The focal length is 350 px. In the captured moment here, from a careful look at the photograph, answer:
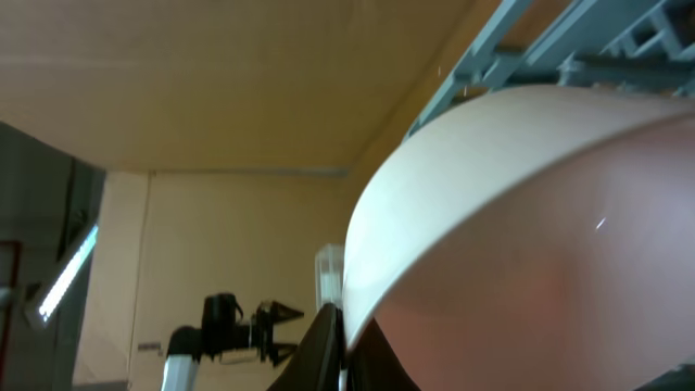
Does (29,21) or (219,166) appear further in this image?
(219,166)

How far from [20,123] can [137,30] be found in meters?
0.469

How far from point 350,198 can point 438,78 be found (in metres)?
0.569

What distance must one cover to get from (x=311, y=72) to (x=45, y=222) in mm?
2775

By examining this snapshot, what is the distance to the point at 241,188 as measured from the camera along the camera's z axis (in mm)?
1160

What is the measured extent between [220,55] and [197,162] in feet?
1.794

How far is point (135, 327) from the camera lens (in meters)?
1.000

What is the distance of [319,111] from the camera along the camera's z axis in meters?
0.714

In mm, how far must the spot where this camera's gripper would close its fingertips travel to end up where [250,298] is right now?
1095

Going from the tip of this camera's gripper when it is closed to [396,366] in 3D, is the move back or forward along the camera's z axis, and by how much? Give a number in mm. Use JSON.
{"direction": "back", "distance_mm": 33}

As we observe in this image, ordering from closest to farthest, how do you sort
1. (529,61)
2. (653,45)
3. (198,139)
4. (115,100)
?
(653,45) < (529,61) < (115,100) < (198,139)

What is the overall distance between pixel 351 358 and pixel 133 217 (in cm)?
116.4

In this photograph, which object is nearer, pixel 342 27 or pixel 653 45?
pixel 653 45

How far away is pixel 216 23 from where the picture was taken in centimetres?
45.0

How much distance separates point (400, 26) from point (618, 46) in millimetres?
305

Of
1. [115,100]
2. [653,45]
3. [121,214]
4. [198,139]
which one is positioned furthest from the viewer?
[121,214]

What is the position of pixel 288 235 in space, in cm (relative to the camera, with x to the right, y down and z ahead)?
(-18.7, 13.7, 117.8)

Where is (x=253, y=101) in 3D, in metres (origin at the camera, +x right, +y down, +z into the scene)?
(-0.172, -0.175, 0.667)

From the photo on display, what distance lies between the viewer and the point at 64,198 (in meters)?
2.483

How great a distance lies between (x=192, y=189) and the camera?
1112 mm

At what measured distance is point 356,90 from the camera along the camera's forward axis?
63.7 centimetres

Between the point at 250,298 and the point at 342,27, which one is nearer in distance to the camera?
the point at 342,27

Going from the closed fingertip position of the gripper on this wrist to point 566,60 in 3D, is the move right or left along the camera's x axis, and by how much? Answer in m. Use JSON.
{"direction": "right", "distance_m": 0.146}

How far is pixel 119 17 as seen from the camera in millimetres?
430

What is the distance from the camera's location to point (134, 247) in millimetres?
1036

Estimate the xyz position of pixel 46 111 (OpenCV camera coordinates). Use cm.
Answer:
(-56.7, -15.7, 66.3)

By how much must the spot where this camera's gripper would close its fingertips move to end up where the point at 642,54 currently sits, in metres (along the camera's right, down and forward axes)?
(0.177, -0.118, 0.113)
